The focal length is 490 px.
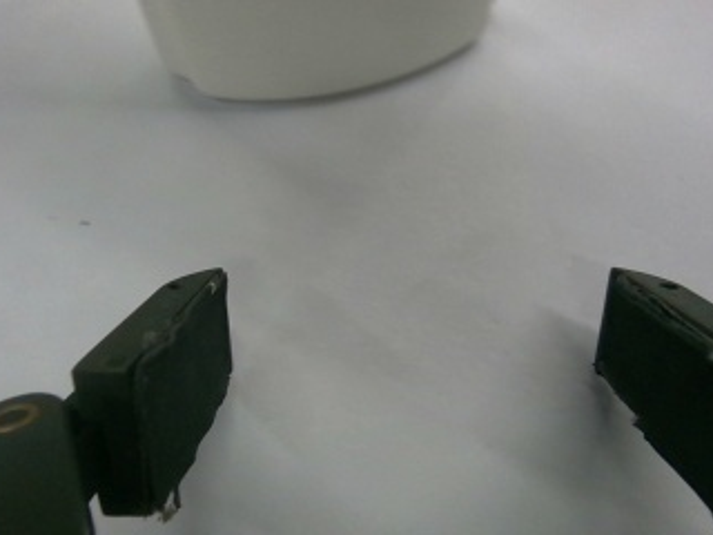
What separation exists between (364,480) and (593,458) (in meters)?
0.047

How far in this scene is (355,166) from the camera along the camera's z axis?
131 millimetres

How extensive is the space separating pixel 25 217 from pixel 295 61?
8.4 centimetres

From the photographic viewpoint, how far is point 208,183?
0.131 meters

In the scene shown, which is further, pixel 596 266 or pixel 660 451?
pixel 596 266

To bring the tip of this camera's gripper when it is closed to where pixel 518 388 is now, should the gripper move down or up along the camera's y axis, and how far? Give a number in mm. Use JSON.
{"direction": "down", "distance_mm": 18}

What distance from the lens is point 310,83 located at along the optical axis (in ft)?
0.461

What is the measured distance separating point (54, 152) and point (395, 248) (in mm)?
101

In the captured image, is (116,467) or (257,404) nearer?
(116,467)

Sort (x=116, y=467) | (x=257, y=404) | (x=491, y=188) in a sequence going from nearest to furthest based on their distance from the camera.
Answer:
(x=116, y=467)
(x=257, y=404)
(x=491, y=188)

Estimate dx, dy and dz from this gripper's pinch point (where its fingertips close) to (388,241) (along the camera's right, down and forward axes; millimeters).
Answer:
(-4, -15, 9)

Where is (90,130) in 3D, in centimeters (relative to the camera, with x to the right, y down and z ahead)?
(-7.7, -4.0, 14.2)

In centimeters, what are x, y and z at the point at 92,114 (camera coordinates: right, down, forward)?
(-7.8, -4.5, 14.5)

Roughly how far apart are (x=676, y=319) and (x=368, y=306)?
62 mm

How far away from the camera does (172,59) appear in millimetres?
146

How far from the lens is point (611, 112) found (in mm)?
135

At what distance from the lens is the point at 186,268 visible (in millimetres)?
121

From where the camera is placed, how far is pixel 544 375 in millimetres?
105

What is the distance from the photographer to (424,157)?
0.131 meters

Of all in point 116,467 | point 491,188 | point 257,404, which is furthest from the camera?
point 491,188

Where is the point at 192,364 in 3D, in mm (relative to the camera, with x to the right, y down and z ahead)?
(-26, 15, 77)

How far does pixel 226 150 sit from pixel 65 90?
0.059 metres

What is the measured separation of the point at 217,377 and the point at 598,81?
13.3cm

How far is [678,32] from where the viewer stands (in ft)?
0.486

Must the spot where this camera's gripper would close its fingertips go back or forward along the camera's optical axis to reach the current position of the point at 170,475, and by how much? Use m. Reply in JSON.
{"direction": "back", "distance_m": 0.043}

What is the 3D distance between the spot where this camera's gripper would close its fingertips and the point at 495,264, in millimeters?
24

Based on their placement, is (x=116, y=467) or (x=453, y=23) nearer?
(x=116, y=467)
